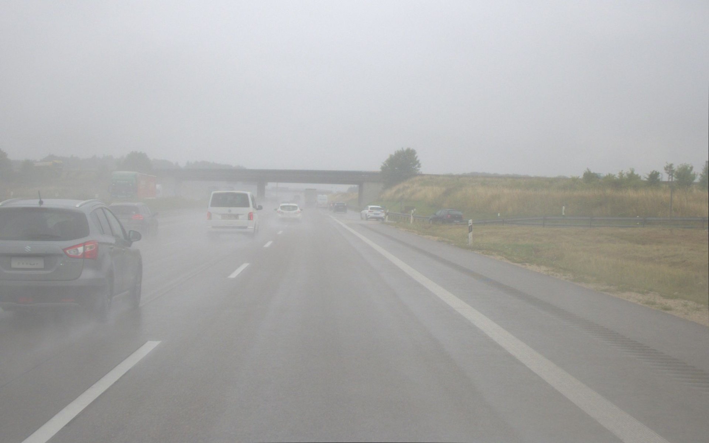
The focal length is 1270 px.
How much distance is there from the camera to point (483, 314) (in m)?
17.0

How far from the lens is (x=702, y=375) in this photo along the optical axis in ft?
37.0

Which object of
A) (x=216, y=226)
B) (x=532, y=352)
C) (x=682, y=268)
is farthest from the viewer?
(x=216, y=226)

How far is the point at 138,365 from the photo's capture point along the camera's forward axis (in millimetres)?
11507

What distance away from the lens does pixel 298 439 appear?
26.0 feet

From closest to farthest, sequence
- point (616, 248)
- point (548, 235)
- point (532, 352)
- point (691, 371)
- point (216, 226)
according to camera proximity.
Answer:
point (691, 371) < point (532, 352) < point (616, 248) < point (216, 226) < point (548, 235)

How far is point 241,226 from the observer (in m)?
47.6

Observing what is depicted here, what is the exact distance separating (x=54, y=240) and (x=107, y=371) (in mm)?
2821

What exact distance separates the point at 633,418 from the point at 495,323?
270 inches

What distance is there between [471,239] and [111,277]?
3328 centimetres

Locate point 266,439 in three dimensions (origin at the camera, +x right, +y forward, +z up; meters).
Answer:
(-0.54, 8.06, -1.41)

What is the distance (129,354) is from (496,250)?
92.2ft

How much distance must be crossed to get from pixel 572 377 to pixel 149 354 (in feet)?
13.5

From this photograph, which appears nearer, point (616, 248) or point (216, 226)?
point (616, 248)

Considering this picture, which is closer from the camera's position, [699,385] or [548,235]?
[699,385]

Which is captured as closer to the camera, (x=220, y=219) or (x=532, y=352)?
(x=532, y=352)

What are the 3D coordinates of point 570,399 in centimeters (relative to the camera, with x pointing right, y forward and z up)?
(167, 967, -138)

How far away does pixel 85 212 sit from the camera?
13604 millimetres

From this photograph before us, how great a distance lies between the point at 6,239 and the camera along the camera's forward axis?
13.4 m

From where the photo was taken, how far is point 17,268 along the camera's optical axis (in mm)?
13485

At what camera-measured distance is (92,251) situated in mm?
13563

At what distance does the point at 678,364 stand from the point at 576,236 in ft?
138

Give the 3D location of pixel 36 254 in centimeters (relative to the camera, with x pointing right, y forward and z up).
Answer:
(-334, 1341, -40)
